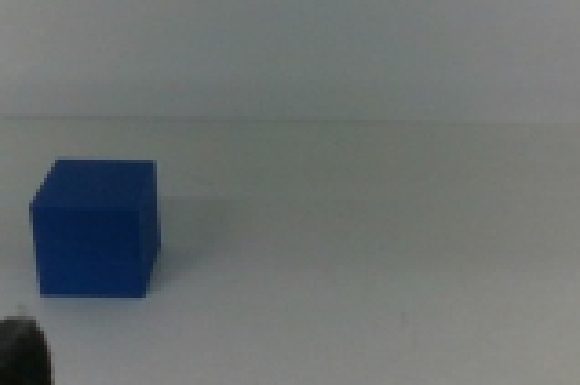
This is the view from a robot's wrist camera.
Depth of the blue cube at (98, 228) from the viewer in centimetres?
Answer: 43.7 cm
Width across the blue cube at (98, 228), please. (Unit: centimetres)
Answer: 6.2 cm
